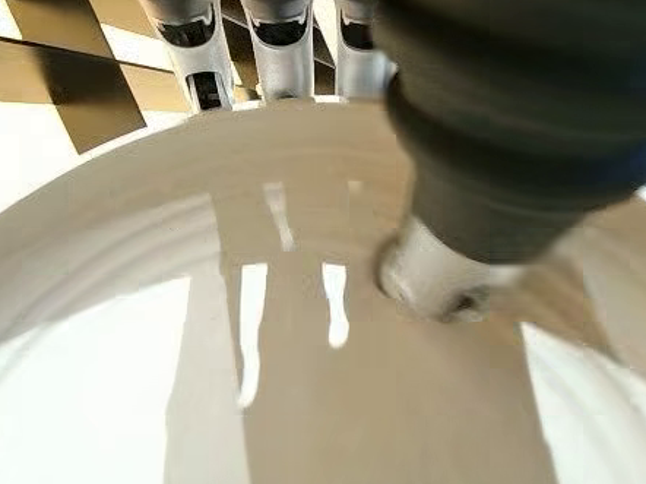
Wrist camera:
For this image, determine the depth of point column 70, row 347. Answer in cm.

around 10.1 cm

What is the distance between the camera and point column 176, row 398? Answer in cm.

around 9.6 cm

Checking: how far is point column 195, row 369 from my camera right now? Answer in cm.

around 10.0 cm

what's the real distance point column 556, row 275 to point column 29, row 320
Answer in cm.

around 11.1 cm

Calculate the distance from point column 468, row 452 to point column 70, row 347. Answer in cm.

around 8.6 cm

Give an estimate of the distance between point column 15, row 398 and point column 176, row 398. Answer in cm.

around 3.2 cm

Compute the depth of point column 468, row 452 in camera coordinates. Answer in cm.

around 9.1 cm

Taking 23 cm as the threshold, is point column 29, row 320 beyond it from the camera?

nope

